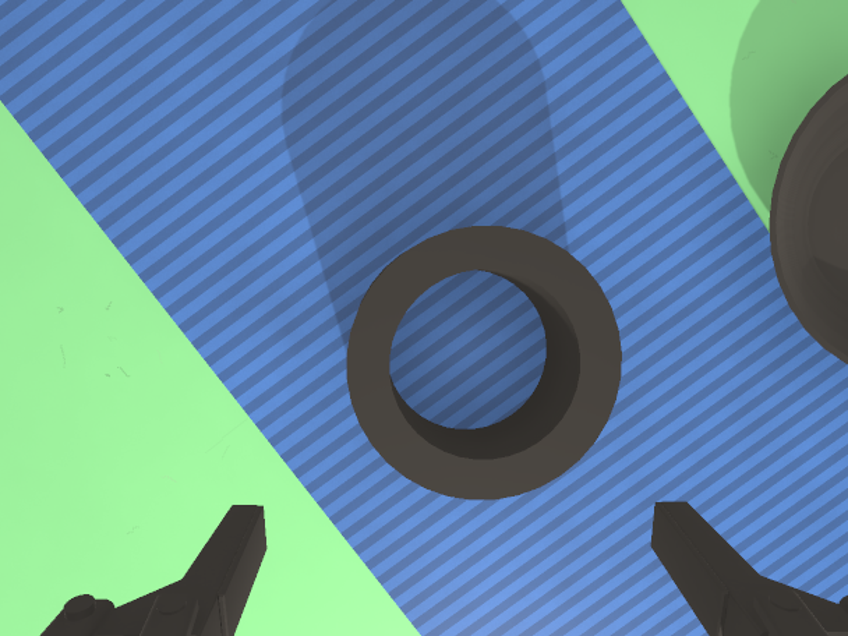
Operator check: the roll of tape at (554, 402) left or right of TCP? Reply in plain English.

Compared with the jaws, the roll of tape at (554, 402) is off to the right.

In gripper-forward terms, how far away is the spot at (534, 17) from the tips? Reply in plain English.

Moving straight along its axis, the tool tip reaches the level of the spot at (534, 17) after 18.3 centimetres.

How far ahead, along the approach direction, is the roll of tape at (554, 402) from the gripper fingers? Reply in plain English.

The forward offset of the roll of tape at (554, 402) from the gripper's fingertips along the tool axis is 12.7 centimetres.

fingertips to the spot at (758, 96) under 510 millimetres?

Yes

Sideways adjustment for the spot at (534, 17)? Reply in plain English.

The left/right gap between the gripper fingers and the spot at (534, 17) measures 4.5 centimetres right.

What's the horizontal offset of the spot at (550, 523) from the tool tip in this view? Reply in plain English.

The lateral move that lines the hand up with the spot at (550, 523) is 5.9 centimetres right.

